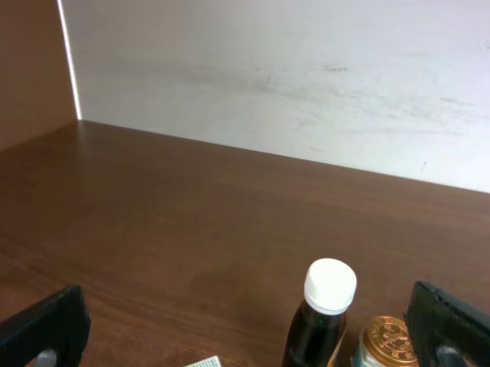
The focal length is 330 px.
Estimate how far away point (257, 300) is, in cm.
32.3
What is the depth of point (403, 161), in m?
0.585
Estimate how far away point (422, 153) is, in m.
0.571
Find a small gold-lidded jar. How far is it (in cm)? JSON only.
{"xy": [385, 351], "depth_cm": 22.7}
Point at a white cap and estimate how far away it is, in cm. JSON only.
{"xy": [330, 283], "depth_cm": 20.0}
